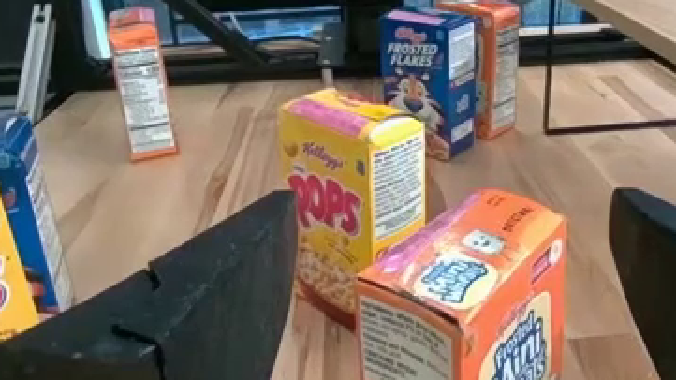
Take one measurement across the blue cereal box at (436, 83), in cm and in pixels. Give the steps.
Real span ~ 7.9 cm
Endpoints: (384, 83), (474, 83)
Apparent span = 474 - 384 = 90 px
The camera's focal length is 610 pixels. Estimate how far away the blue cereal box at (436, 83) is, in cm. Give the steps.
Distance = focal length * real span / apparent span = 610 * 7.9 / 90 = 53.5 cm
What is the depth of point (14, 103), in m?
0.677
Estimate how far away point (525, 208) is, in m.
0.220
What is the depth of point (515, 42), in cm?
56.0
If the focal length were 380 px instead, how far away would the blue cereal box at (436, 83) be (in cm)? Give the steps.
Distance = focal length * real span / apparent span = 380 * 7.9 / 90 = 33.4 cm
